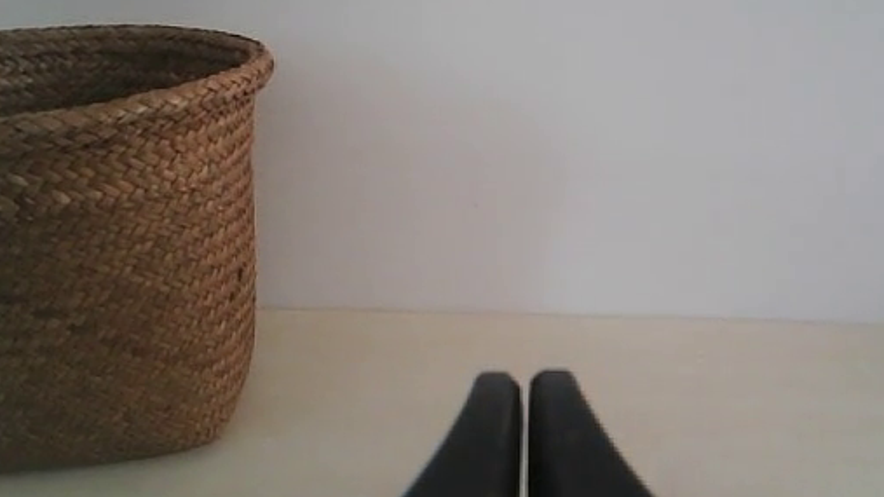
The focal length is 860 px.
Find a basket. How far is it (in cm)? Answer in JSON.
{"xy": [117, 245], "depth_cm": 47.9}
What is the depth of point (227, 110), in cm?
50.5
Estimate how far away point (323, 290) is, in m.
0.74
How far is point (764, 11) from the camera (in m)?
0.64
